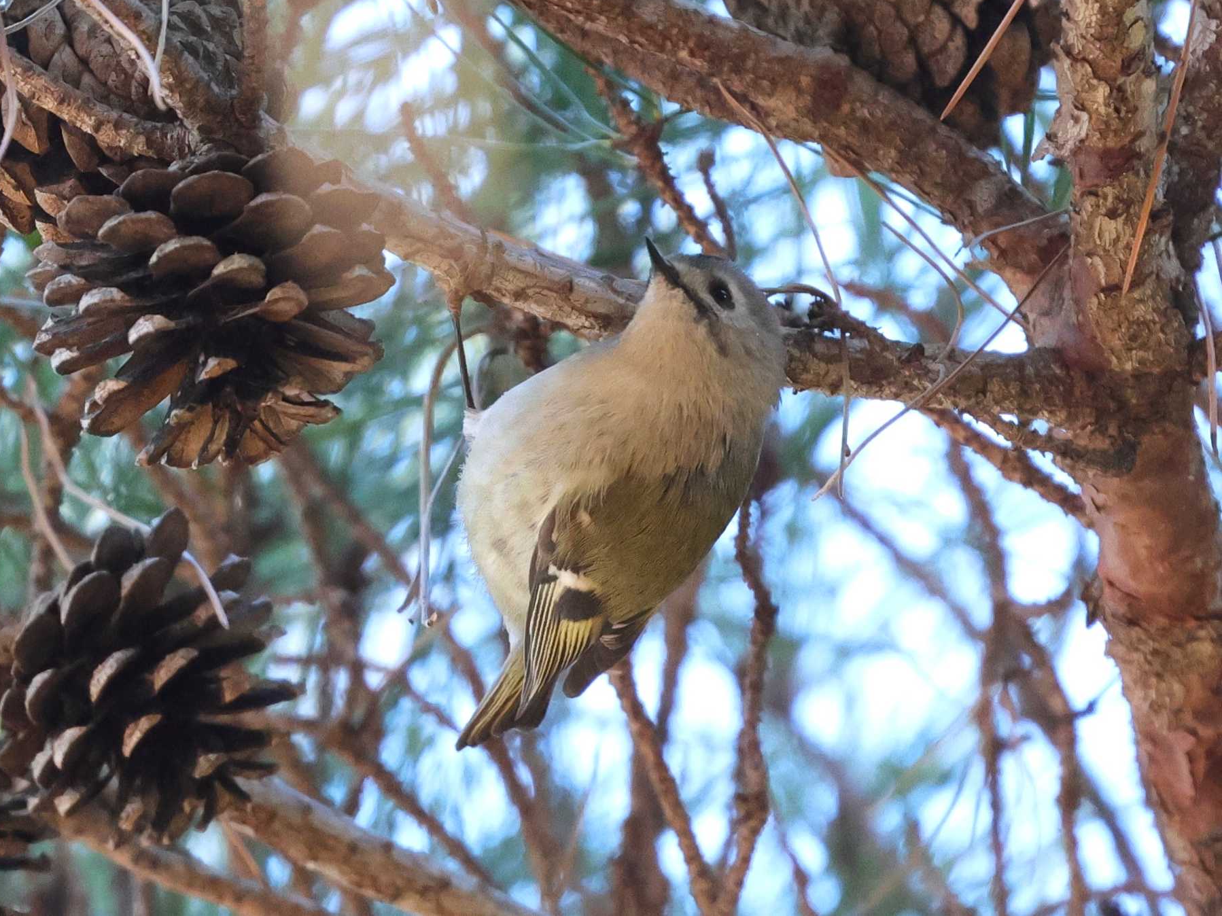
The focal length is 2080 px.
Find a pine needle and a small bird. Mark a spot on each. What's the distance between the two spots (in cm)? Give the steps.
Pine needle: at (791, 183), depth ≈ 29.1 cm
Small bird: at (617, 478), depth ≈ 34.1 cm
Gap across the image ≈ 4.9 cm
Depth gap = 34.1 - 29.1 = 5.0 cm
Total distance = sqrt(gap across the image^2 + depth gap^2) = sqrt(4.9^2 + 5.0^2) = 7.0 cm
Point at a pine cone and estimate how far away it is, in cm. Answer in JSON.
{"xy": [216, 300], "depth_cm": 25.9}
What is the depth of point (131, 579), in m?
0.304
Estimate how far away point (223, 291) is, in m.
0.258
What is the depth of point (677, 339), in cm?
33.4
